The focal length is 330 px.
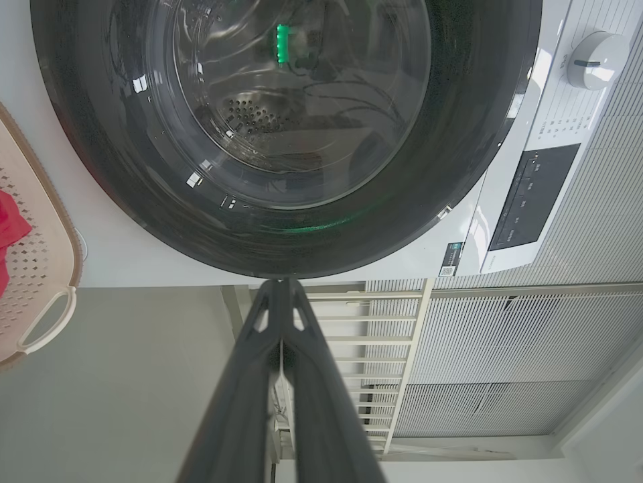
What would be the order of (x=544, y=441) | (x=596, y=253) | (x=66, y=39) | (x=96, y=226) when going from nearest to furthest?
1. (x=66, y=39)
2. (x=96, y=226)
3. (x=596, y=253)
4. (x=544, y=441)

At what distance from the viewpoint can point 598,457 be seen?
2.277 m

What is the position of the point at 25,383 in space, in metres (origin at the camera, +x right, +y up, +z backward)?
(-0.556, -0.266, -0.523)

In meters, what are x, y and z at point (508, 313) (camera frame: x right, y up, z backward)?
(1.056, -0.414, -1.950)

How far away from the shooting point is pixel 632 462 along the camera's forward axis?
2055 mm

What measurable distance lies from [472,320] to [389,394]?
0.721m

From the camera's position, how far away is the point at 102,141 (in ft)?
1.111

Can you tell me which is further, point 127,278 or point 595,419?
point 595,419

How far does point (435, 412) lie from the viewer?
247.7cm

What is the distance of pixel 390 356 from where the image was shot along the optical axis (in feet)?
6.605

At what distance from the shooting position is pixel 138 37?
1.108 feet

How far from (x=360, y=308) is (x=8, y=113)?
1.699m

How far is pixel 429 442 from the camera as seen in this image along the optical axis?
2644 millimetres

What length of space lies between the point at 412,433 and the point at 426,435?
0.121 m

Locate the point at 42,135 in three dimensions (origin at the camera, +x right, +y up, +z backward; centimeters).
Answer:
(-34.3, 13.3, -36.3)

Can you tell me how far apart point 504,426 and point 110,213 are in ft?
10.261

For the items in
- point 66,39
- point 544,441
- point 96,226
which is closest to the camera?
point 66,39

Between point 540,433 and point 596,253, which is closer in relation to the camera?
point 596,253

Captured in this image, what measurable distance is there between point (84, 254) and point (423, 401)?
251.4 centimetres

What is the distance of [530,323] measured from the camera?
199.5 cm

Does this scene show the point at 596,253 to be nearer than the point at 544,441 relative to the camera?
Yes

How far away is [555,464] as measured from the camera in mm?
2421

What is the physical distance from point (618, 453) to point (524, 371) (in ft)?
2.599
